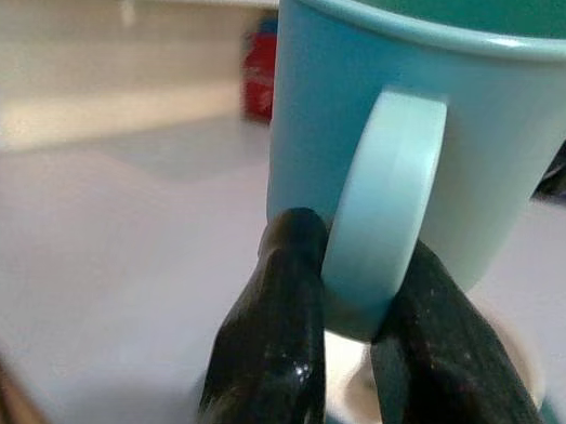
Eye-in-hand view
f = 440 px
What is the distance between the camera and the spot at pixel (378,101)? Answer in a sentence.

By my estimate, the spot at pixel (378,101) is 0.08 m from the camera.

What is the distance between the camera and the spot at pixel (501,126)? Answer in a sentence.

By my estimate, the spot at pixel (501,126) is 0.09 m from the camera.

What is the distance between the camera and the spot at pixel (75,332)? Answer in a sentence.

By my estimate, the spot at pixel (75,332) is 0.36 m from the camera.

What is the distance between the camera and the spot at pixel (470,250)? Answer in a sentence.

By my estimate, the spot at pixel (470,250) is 0.12 m from the camera.

